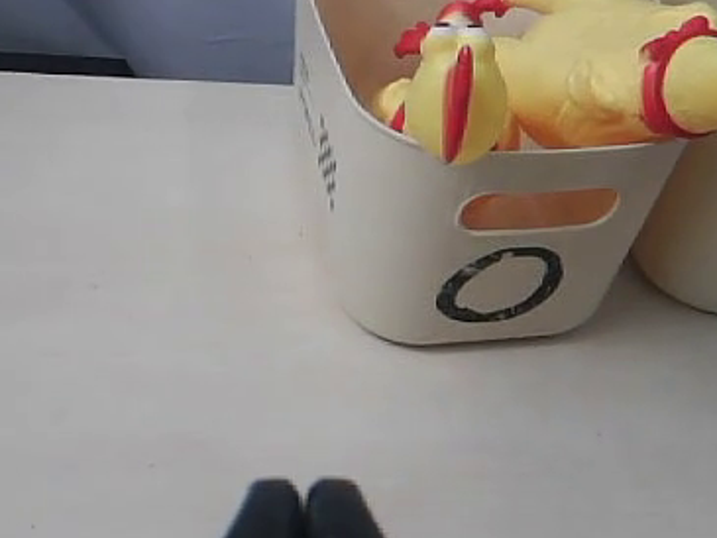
**Question:** Which is nearer to the camera, would you say: the spot at pixel x=403, y=55 or the spot at pixel x=637, y=4?
**Answer:** the spot at pixel x=637, y=4

**Question:** Does the spot at pixel x=46, y=295 sit beyond the 30 centimetres mark from the camera? Reply YES or NO.
**Answer:** YES

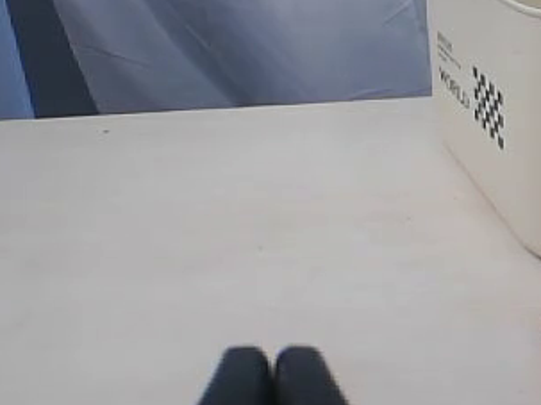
**Question:** Which is nearer to the camera, would you say: the spot at pixel x=197, y=198 or the spot at pixel x=275, y=352?
**Answer:** the spot at pixel x=275, y=352

**Question:** Does the spot at pixel x=172, y=195 sit beyond the 40 centimetres mark from the camera? Reply YES or NO.
**Answer:** YES

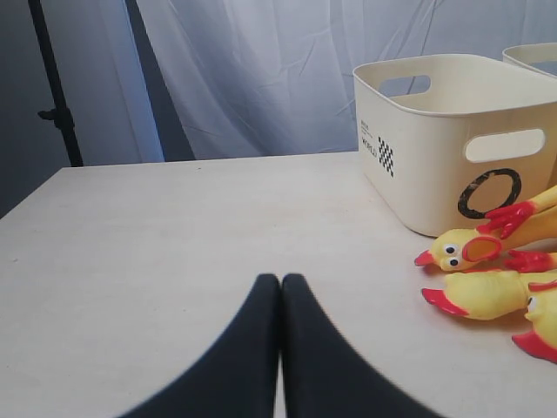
**Question:** Which is nearer to the camera, would you say: the spot at pixel x=168, y=343 or the spot at pixel x=405, y=212?
**Answer:** the spot at pixel x=168, y=343

**Question:** Does the spot at pixel x=466, y=59 sit beyond the 30 centimetres mark from the camera? Reply YES or NO.
**Answer:** YES

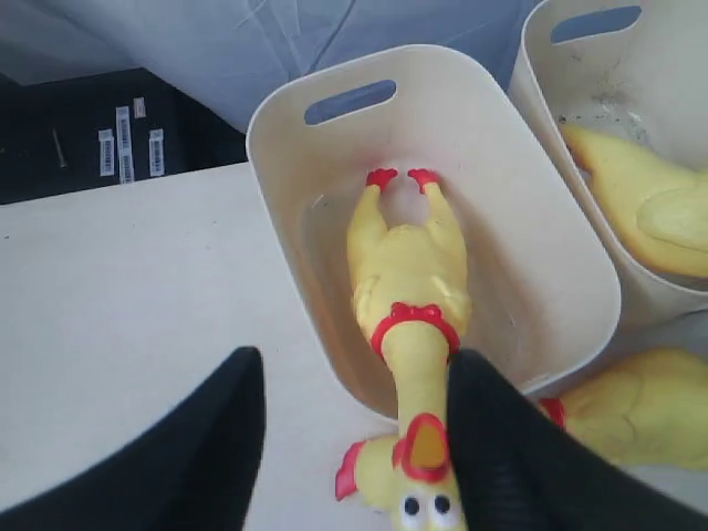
**Question:** Which is nearer to the camera, would you say: the spot at pixel x=200, y=481 or the spot at pixel x=290, y=115?
**Answer:** the spot at pixel x=200, y=481

**Question:** Does the spot at pixel x=107, y=211 sit beyond the 20 centimetres mark from the camera? Reply YES or NO.
**Answer:** YES

